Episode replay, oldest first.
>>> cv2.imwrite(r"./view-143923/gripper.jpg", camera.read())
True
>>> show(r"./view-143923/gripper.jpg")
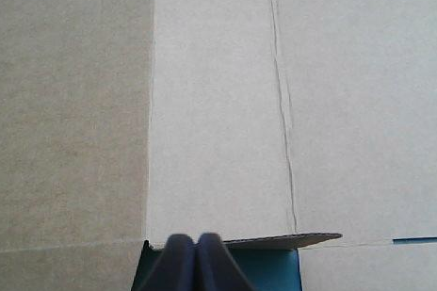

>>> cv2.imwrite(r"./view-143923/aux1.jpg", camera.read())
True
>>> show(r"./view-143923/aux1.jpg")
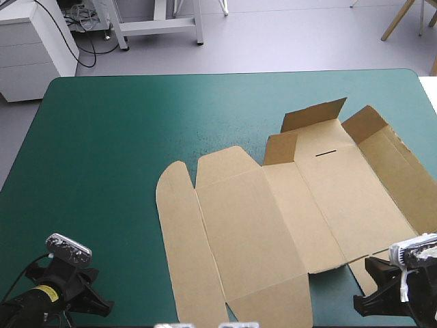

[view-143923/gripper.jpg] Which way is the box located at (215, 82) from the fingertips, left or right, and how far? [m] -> Right 0.021 metres
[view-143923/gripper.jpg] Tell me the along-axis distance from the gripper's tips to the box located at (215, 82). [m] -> 0.259 metres
